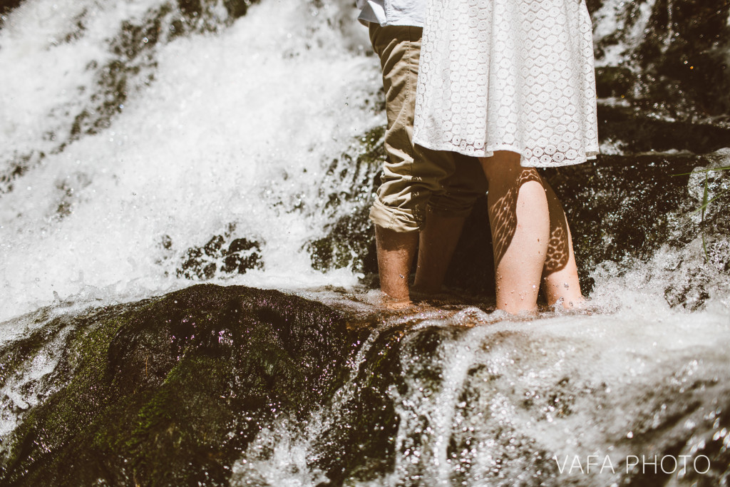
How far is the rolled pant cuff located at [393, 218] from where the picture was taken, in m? 1.624 m
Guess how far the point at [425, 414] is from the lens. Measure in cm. 129.6 cm
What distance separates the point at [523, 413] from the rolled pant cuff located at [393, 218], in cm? 63.2 cm
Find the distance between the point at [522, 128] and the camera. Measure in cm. 139.3 cm
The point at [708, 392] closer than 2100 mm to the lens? Yep
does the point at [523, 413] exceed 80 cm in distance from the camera Yep
